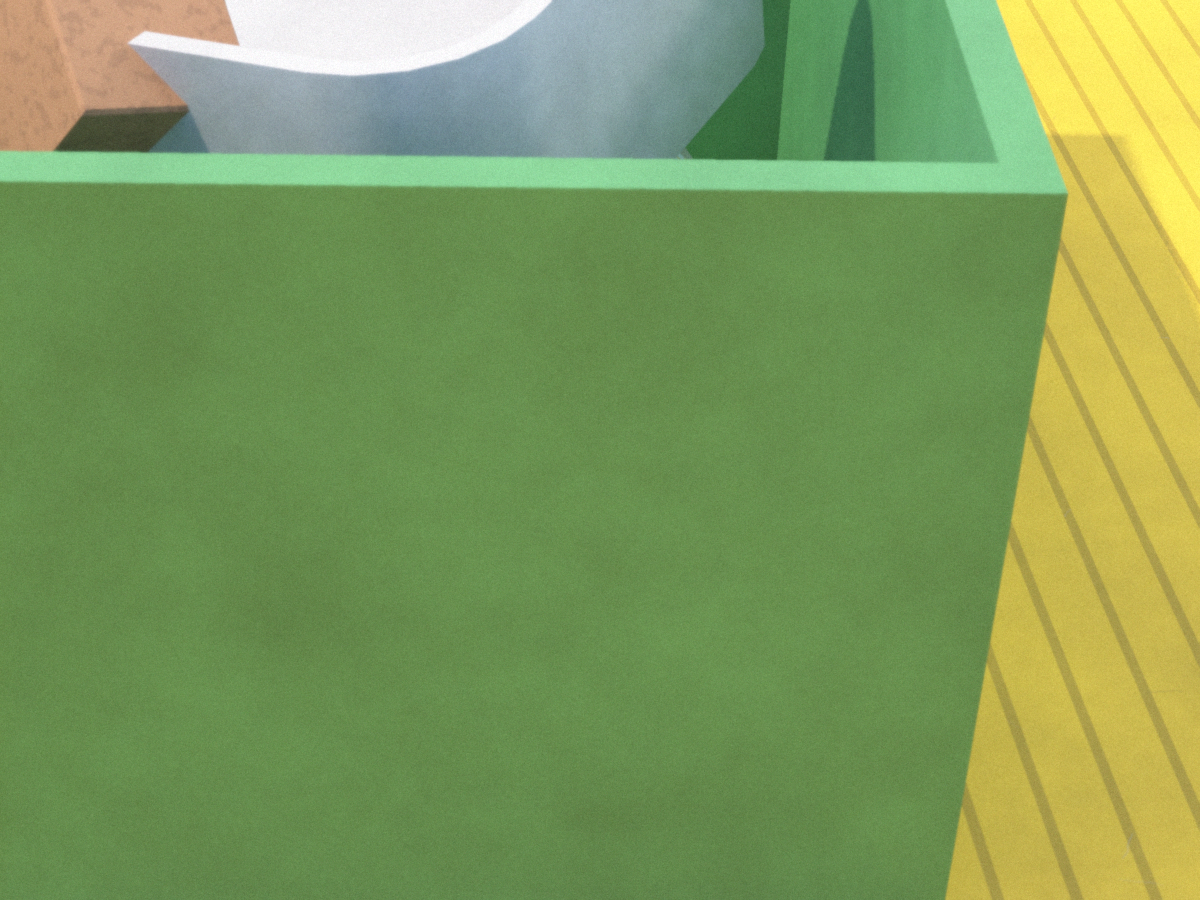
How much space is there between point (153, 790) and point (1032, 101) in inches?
8.21

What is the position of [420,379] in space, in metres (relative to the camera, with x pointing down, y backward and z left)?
(-0.012, -0.379, 0.030)

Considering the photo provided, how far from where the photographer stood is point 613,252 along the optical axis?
365 millimetres

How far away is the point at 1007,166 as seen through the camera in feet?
1.203

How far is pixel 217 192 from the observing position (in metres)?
0.356

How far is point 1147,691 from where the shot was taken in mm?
518

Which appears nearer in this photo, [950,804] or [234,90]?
[234,90]

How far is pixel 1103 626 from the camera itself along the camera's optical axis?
0.536 m

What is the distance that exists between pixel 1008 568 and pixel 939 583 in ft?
0.488

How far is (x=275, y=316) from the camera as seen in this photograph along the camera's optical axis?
1.215 feet

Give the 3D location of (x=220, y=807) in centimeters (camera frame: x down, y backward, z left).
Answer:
(6.9, -43.8, 7.3)

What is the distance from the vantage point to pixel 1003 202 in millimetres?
361

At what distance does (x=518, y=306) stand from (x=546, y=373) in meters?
0.014

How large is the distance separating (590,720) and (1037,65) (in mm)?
414

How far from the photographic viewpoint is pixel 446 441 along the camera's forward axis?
15.22 inches

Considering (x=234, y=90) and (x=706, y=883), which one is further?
(x=706, y=883)

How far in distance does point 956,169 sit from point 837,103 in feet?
0.640

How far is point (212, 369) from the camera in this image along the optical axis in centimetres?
37.6

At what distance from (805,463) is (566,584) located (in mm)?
49

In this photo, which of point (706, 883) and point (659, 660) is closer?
point (659, 660)

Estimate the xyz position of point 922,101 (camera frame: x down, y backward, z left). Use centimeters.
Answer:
(-6.7, -43.8, -6.2)
